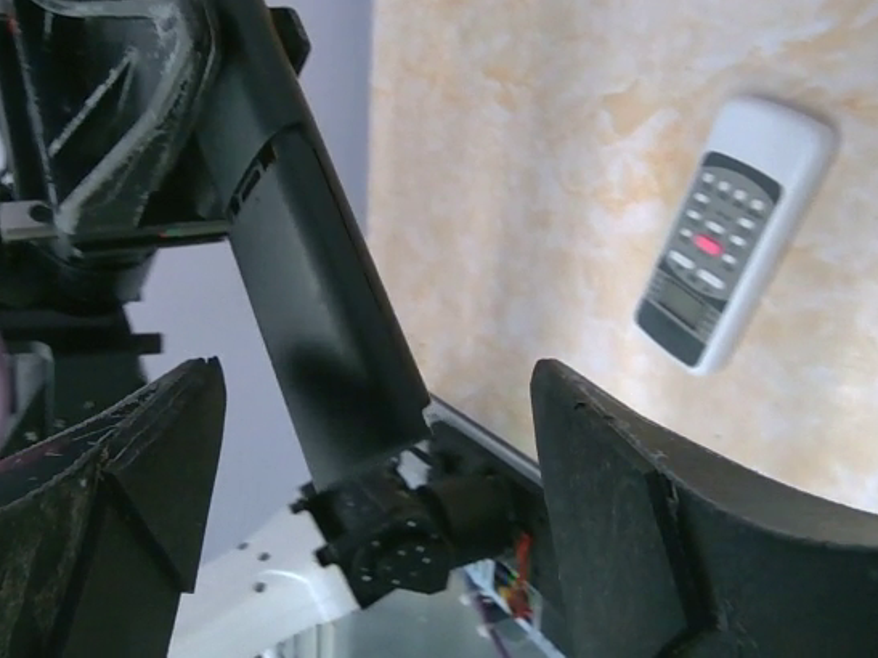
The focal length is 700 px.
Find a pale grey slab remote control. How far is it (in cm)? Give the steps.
Position in the image: (772, 145)
Opposite edges: (671, 355), (788, 108)
Span in the image = sqrt((788 - 671)**2 + (355 - 108)**2) = 273 px
True span ~ 13.0 cm
Depth = focal length * true span / span in the image = 700 * 13.0 / 273 = 33.3 cm
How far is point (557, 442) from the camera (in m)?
0.126
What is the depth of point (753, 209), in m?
0.314
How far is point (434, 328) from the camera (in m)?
0.597
